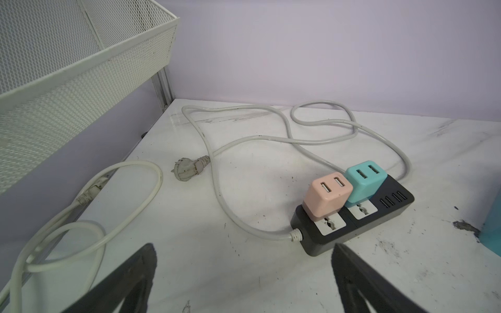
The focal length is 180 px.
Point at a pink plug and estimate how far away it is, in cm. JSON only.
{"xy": [326, 195], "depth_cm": 17.8}
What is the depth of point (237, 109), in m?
0.438
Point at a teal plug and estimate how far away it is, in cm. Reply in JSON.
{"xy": [364, 180], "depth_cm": 19.2}
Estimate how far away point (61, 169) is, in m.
0.263
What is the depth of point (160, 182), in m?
0.281
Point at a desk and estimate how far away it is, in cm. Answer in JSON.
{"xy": [270, 284], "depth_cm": 19.0}
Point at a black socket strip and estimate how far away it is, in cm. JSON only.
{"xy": [380, 216], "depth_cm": 21.2}
